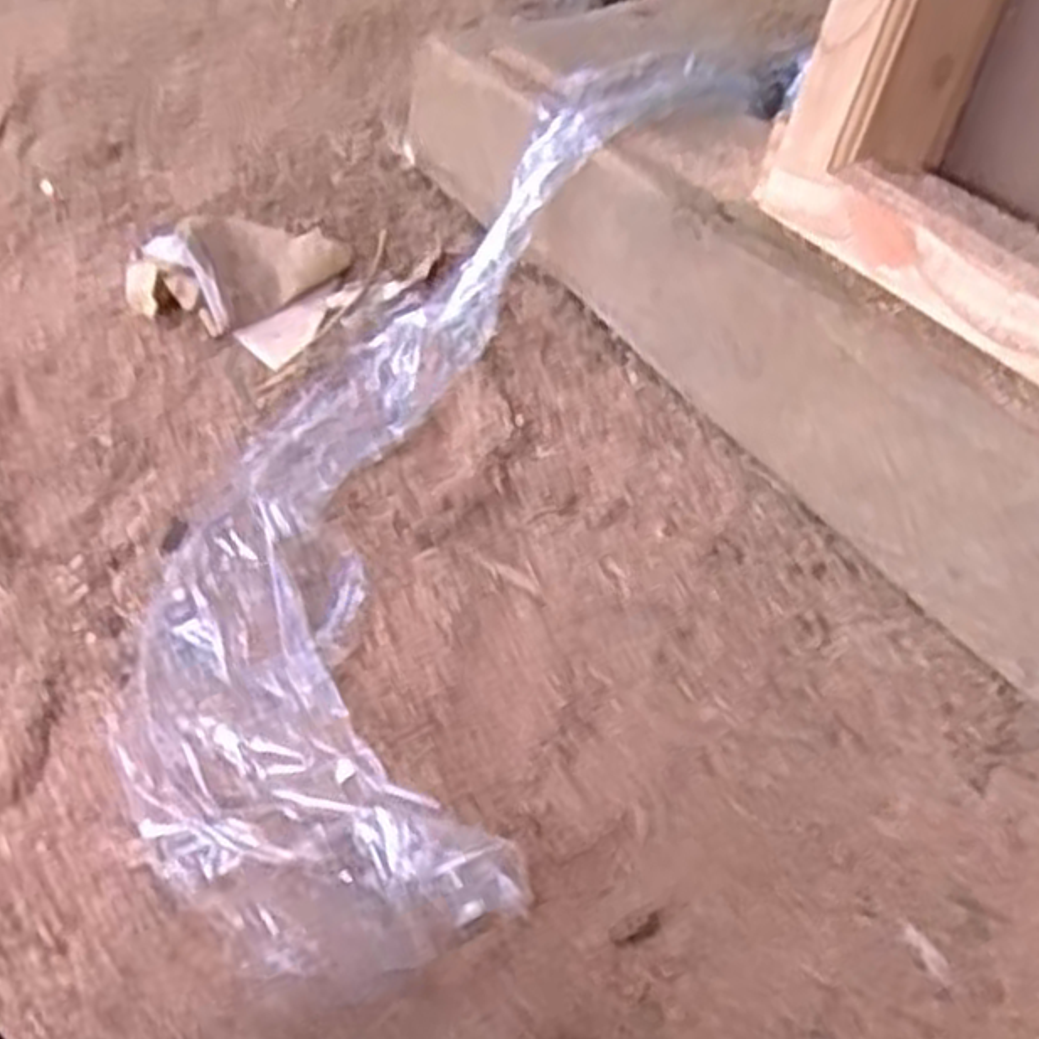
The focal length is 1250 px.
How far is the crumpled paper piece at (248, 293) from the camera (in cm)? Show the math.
Endpoints: (126, 296), (345, 296)
Real size ≈ 17.8 cm
Apparent size = 345 - 126 = 219 px
Distance = focal length * real size / apparent size = 1250 * 17.8 / 219 = 101.6 cm
